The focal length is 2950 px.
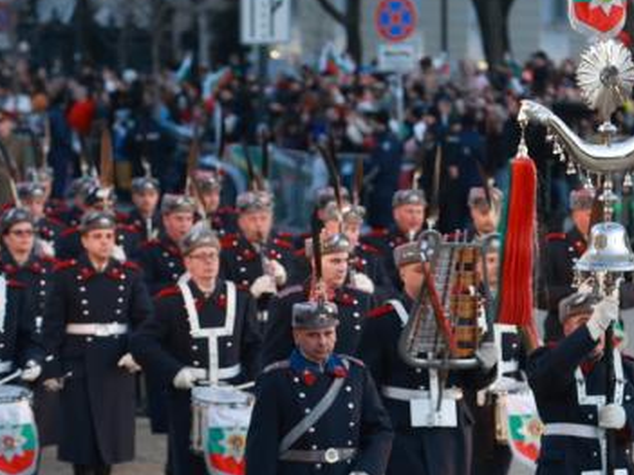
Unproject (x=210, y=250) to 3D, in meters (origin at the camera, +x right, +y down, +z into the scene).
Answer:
(-0.58, 0.07, 16.20)

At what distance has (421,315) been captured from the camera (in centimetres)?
1420

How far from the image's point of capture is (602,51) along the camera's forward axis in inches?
498

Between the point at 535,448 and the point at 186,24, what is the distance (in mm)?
45277

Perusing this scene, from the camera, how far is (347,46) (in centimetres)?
5177

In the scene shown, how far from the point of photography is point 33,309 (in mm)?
16806

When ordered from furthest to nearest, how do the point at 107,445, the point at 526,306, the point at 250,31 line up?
the point at 250,31
the point at 107,445
the point at 526,306

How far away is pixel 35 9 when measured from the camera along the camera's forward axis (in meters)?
65.3

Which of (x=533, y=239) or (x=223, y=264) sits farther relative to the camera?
(x=223, y=264)

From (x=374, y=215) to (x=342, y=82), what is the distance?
304 inches

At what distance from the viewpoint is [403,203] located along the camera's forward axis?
60.3 ft

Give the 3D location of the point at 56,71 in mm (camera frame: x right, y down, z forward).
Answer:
(-4879, -3118, 55539)

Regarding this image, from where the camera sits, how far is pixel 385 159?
3231 cm

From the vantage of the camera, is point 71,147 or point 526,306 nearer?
point 526,306

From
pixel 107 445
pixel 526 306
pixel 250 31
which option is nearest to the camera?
pixel 526 306

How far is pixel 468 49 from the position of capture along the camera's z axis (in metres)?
61.1

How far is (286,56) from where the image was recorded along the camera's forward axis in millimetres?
53535

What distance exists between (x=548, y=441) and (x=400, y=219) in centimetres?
574

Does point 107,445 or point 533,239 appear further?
point 107,445

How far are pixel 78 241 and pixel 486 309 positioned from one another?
5762mm

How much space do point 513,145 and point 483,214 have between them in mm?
13013

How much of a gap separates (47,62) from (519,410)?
49.1 m

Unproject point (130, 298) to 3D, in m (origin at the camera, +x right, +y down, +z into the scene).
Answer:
(-1.10, 0.36, 17.45)
